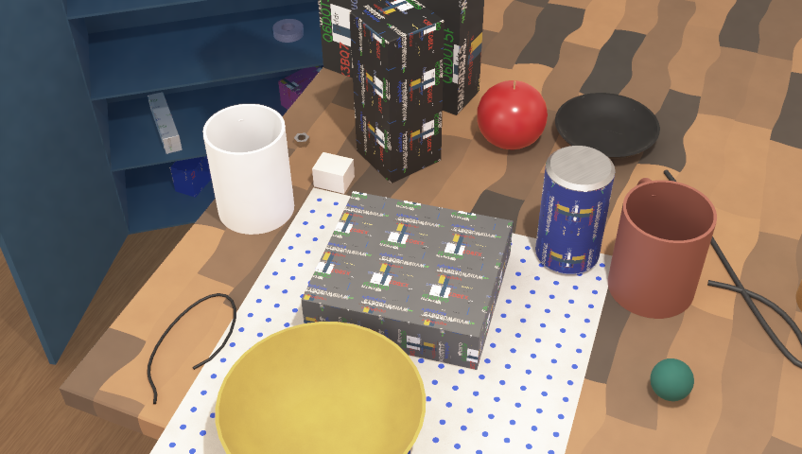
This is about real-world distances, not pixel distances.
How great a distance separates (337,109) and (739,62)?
52.5 cm

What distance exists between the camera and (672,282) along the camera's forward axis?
908mm

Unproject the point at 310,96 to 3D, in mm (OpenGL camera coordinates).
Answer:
(-113, 164, -1213)

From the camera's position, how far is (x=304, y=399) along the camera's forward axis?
34.45 inches

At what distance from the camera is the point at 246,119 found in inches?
40.49

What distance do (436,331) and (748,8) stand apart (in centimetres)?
76.4

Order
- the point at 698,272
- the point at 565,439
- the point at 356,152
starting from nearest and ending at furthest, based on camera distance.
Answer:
the point at 565,439
the point at 698,272
the point at 356,152

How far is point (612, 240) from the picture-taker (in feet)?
3.356

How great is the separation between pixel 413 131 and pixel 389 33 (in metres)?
0.130

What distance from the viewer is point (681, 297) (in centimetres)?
92.9

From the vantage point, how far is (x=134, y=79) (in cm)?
211.4

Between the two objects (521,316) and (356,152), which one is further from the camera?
(356,152)

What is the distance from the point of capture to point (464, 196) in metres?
1.076

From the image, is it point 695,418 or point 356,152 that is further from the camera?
point 356,152

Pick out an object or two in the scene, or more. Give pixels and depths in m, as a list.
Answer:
- bowl [607, 124]: 1.159 m
- can [574, 209]: 0.921 m

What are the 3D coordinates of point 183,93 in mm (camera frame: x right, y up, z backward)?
(-544, 334, -2414)

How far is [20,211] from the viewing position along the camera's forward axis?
72.62 inches

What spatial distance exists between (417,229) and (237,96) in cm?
153.2
